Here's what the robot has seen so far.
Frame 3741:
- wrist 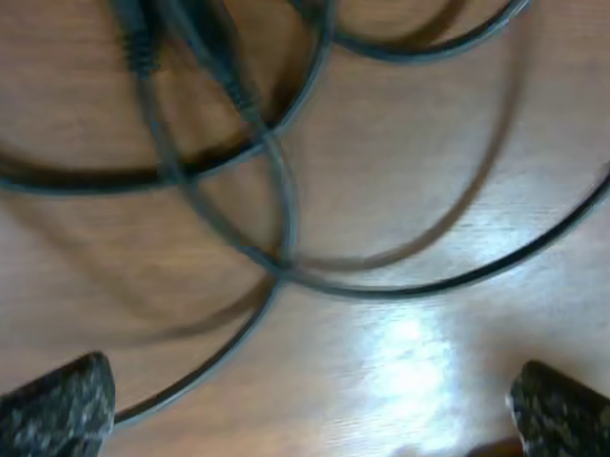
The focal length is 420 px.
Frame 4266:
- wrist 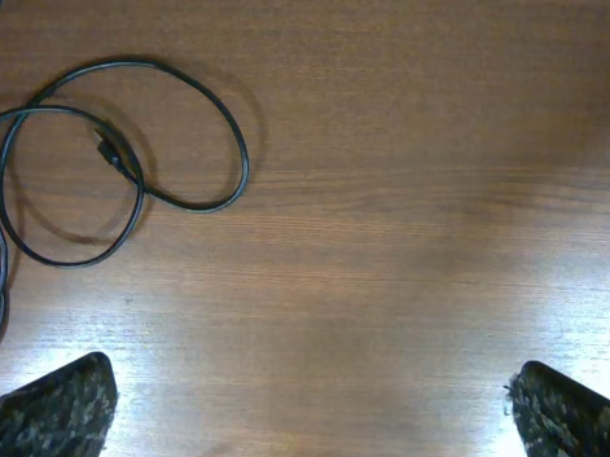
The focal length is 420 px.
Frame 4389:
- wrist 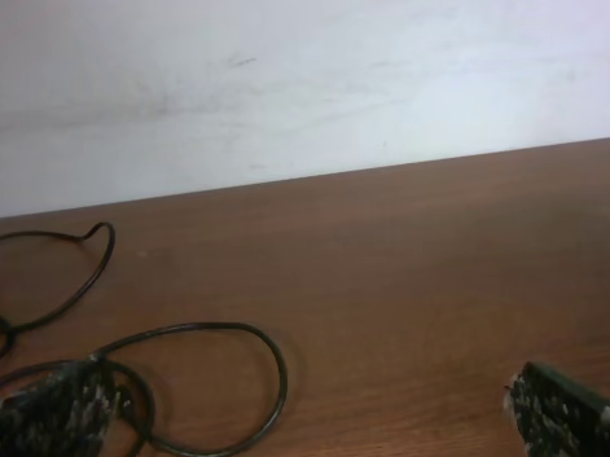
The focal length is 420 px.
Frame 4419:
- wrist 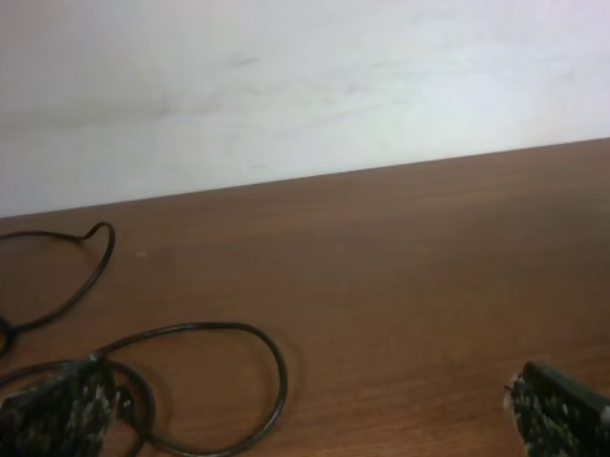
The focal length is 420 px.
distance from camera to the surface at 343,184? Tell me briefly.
Estimated at 23.2 inches.
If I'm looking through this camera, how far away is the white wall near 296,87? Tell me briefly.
Close to 22.5 inches.
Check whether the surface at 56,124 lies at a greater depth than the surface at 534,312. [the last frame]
yes
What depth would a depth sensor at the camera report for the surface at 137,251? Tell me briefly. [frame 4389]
Looks like 19.6 inches.
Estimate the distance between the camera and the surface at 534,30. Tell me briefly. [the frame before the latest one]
About 21.3 inches.
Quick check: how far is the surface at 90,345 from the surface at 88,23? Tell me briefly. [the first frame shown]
Around 4.7 inches.
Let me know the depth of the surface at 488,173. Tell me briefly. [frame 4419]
Roughly 22.2 inches.
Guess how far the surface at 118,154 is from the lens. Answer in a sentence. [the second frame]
The surface at 118,154 sits about 14.5 inches away.
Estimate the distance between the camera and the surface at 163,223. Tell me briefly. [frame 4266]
About 14.9 inches from the camera.
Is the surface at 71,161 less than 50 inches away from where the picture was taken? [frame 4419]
yes
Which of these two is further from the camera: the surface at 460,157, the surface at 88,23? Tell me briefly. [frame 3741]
The surface at 460,157.
